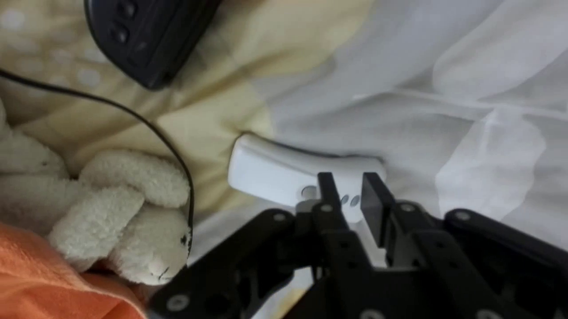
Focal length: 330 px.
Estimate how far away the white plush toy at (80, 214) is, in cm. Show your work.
Actual span: about 7.7 cm
Edge pixels: (65, 258), (104, 151)
Span in pixels = sqrt((104 - 65)^2 + (258 - 151)^2) = 114 px
Distance from the camera = focal length * actual span / span in pixels = 330 * 7.7 / 114 = 22.3 cm
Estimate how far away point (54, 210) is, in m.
0.223
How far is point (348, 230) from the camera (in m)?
0.107
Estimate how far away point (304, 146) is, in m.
0.261
